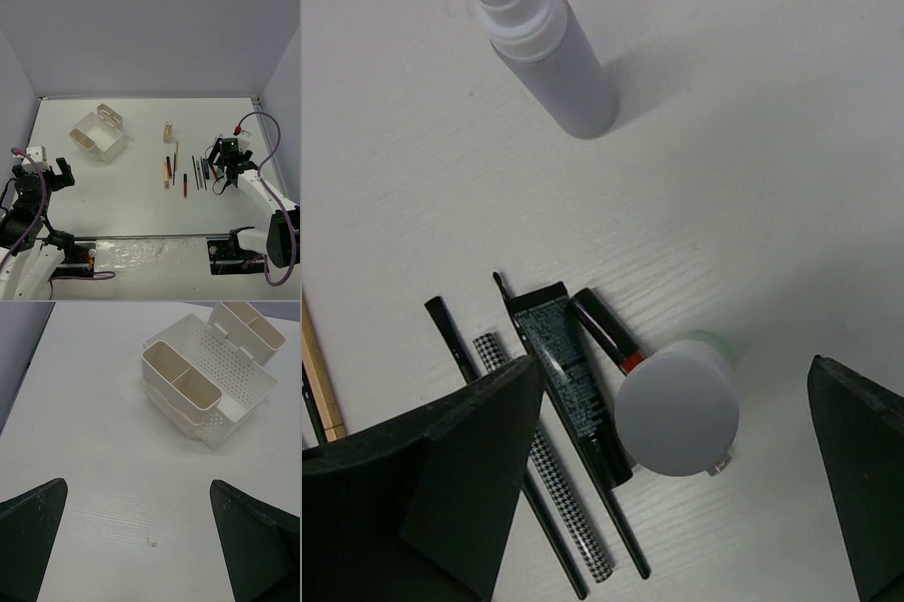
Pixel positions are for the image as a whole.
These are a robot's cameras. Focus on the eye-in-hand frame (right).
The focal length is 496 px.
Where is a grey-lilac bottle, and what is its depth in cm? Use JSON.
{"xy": [553, 68], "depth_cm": 17.8}
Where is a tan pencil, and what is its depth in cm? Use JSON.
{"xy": [307, 339], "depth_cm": 24.8}
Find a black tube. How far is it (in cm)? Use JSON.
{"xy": [564, 369], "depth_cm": 22.4}
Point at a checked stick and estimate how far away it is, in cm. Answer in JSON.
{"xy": [544, 469], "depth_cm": 23.2}
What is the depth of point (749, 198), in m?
0.228
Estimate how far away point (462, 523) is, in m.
0.096
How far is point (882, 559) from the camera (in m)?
0.096
